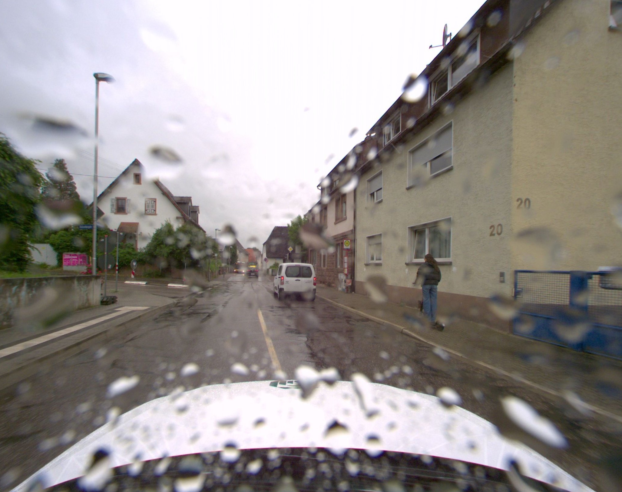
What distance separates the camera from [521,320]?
7.00m

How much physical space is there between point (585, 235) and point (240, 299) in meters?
12.0

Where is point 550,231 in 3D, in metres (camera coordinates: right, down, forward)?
(5.73, -0.31, 7.61)

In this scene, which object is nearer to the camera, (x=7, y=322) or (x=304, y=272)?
(x=7, y=322)

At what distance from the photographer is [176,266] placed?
88.7 ft

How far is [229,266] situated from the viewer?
68994 mm

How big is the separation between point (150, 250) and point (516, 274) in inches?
1008

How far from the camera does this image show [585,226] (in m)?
7.84

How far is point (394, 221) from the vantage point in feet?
41.6

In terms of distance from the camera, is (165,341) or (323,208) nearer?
(165,341)

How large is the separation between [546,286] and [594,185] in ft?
9.38

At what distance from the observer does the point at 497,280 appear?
300 inches

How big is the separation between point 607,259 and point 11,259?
54.4ft

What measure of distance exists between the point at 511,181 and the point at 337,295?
9821mm

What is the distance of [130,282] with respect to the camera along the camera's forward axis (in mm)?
19321

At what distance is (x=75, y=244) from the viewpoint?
24.8 metres

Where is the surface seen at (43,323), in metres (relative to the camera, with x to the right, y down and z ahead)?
(-6.59, 1.88, 6.61)

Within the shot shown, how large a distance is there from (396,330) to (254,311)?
4.84m

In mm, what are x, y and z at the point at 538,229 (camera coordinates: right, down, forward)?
(5398, -351, 7528)

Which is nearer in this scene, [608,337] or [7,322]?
[608,337]

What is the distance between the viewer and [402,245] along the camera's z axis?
460 inches

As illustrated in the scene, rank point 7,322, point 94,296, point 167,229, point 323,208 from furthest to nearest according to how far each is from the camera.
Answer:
point 167,229 > point 323,208 > point 94,296 > point 7,322

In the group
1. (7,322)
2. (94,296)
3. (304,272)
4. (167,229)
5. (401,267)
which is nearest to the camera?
(7,322)
